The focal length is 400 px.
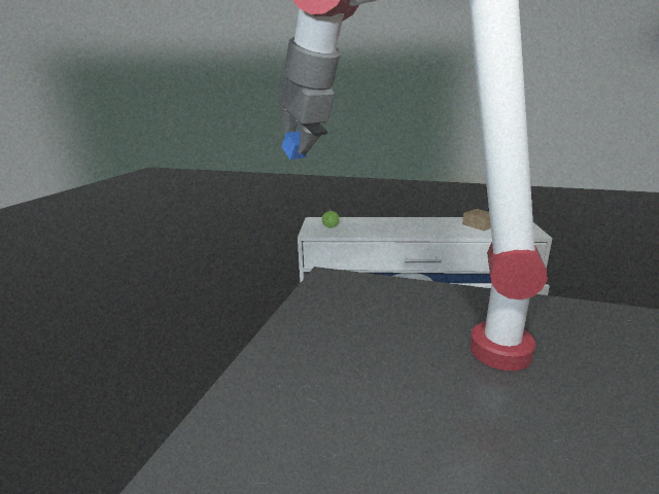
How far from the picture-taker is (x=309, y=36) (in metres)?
0.502

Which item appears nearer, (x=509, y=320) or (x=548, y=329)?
(x=509, y=320)

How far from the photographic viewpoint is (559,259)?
8.386ft

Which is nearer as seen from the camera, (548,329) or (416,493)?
(416,493)

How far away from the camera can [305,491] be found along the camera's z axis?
1.482ft

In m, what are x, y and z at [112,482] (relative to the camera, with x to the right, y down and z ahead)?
(-0.648, 0.703, 1.205)

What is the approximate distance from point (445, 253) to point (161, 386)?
1195 mm

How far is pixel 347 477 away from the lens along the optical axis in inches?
18.38

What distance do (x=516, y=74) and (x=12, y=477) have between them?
1.674 metres

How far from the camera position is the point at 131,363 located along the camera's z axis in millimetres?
1714

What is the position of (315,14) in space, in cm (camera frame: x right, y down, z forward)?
(-1.6, -27.2, 47.2)

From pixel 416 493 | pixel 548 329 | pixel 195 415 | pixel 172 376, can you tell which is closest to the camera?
pixel 416 493

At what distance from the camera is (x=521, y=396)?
576 millimetres

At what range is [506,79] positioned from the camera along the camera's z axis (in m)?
0.495

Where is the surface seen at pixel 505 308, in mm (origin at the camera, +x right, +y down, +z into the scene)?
(264, 92, 607)

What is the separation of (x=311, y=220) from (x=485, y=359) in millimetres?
1003

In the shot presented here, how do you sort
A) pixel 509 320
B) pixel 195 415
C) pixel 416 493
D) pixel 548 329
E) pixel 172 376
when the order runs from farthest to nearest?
pixel 172 376, pixel 548 329, pixel 509 320, pixel 195 415, pixel 416 493

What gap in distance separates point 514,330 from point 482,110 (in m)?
0.330

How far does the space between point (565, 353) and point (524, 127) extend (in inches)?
15.12

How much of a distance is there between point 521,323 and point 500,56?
1.249 ft

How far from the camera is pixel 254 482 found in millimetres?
464

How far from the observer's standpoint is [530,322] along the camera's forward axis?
747 millimetres
